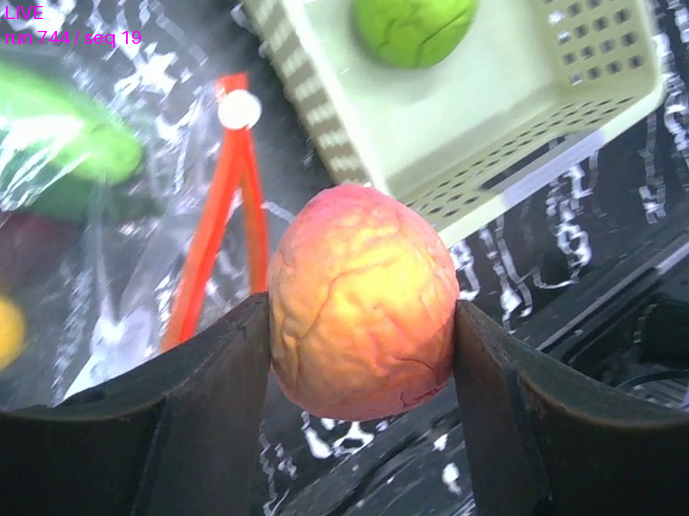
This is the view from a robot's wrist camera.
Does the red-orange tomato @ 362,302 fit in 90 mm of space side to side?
Yes
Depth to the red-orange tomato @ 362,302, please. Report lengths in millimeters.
120 mm
